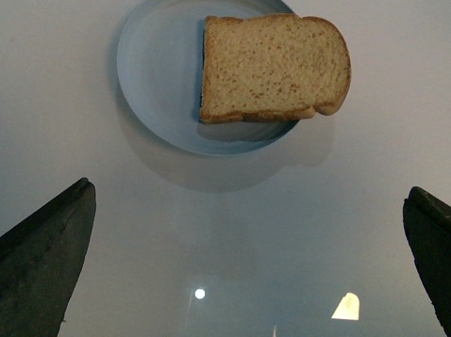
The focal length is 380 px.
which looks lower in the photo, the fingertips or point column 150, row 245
In the photo, point column 150, row 245 appears lower than the fingertips.
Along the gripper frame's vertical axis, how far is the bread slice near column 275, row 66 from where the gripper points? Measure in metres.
Shift 0.069 metres down.
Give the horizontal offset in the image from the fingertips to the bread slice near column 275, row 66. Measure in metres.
Just about 0.051 metres right.
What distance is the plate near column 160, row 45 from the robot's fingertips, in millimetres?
Estimated at 311 millimetres.
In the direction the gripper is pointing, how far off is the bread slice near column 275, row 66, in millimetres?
259 millimetres in the pointing direction.
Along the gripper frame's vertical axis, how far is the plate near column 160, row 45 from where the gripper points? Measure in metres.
You'd move 0.062 metres down.
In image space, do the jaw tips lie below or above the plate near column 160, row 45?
In the photo, the jaw tips are below the plate near column 160, row 45.
